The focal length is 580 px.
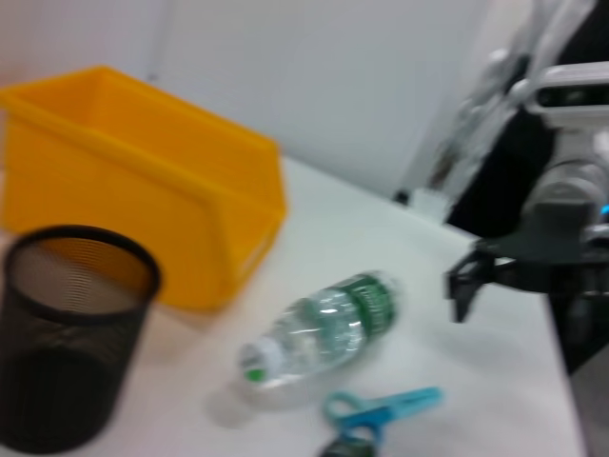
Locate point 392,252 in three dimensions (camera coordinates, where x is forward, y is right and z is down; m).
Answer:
(0.697, 0.114, 0.026)

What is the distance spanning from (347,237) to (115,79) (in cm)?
31.1

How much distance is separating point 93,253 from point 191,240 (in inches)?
3.53

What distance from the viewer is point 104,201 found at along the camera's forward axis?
43.5 cm

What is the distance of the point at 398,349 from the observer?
1.746 ft

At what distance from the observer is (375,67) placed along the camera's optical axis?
79.4cm

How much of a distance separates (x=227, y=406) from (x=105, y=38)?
0.455m

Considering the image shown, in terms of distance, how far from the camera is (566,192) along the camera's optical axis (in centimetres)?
47.3

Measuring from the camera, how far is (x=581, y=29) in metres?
0.868

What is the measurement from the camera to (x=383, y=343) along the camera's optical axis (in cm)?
53.2

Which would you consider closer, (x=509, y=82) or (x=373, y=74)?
(x=373, y=74)

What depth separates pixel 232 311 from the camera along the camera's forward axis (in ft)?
1.617

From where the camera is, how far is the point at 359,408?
439 millimetres

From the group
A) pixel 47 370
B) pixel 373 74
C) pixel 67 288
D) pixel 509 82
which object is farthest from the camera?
pixel 509 82

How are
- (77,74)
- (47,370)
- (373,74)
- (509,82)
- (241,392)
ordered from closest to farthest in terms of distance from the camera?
(47,370), (241,392), (77,74), (373,74), (509,82)

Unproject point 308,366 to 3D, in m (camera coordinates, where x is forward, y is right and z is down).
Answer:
(0.425, 0.008, 0.099)

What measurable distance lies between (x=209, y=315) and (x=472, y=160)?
2.052 meters

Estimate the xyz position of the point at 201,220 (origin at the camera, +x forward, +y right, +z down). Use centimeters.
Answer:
(41.6, -6.9, -0.8)

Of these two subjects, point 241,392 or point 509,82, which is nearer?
point 241,392

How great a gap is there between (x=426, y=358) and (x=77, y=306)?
31.9cm

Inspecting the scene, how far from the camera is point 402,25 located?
0.767m

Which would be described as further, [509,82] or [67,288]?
[509,82]

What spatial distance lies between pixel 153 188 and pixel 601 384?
2.247 m
